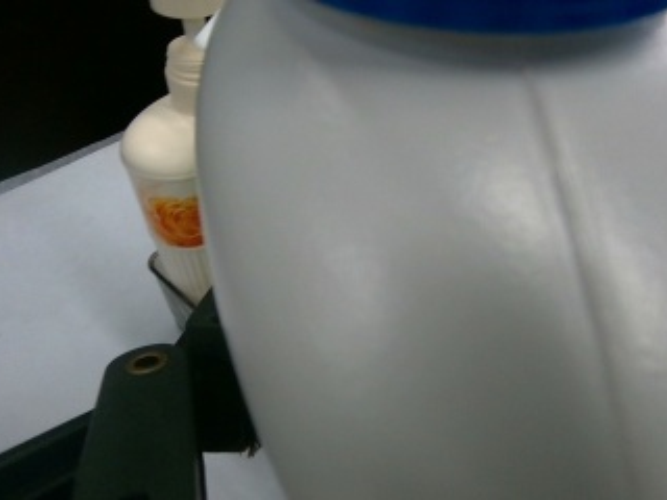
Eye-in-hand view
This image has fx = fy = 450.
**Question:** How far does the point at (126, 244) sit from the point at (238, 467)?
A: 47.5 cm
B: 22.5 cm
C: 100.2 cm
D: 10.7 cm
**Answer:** B

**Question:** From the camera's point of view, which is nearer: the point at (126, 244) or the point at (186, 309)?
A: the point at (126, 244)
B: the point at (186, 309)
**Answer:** B

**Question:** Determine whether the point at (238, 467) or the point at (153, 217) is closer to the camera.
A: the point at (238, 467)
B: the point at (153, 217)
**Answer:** B

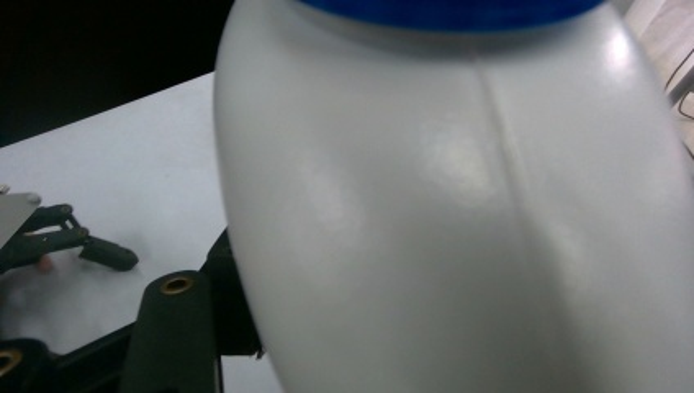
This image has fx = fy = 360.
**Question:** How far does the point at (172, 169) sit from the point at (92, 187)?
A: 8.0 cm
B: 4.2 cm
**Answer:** A

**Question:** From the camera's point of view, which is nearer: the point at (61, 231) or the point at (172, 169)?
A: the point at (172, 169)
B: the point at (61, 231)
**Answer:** B

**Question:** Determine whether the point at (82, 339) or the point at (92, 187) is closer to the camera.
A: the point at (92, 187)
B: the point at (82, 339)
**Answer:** B

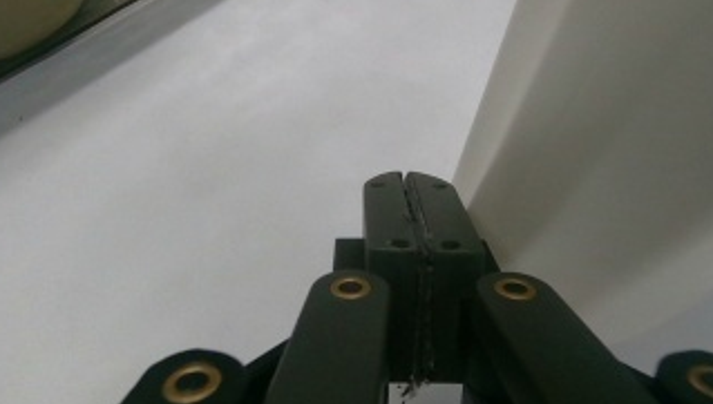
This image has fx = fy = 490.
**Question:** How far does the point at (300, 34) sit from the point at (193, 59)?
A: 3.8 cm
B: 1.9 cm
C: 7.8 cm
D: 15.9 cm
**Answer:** A

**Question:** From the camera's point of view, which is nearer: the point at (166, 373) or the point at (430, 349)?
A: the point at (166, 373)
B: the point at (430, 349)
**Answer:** A

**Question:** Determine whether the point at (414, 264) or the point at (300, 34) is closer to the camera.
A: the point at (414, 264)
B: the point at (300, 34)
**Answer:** A

